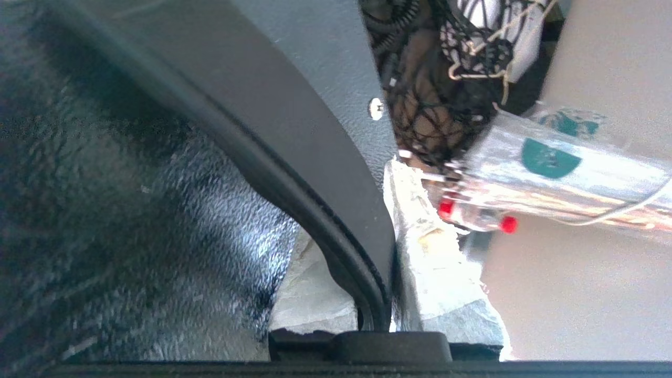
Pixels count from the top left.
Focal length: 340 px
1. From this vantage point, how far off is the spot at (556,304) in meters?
0.607 metres
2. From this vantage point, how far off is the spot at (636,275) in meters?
0.543 metres
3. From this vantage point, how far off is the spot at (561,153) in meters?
0.534 metres
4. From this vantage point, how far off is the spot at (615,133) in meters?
0.661 metres
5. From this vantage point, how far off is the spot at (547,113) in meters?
0.750 metres
